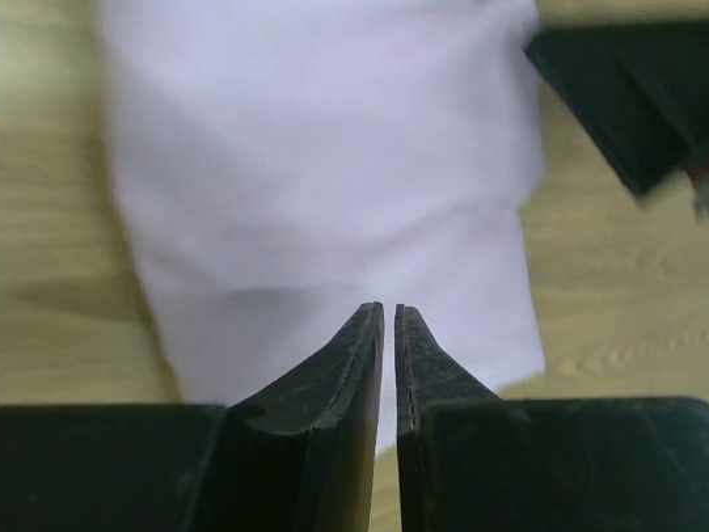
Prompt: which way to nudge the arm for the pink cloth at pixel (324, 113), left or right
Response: Left.

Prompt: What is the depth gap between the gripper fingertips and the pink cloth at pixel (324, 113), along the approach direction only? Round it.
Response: 3 inches.

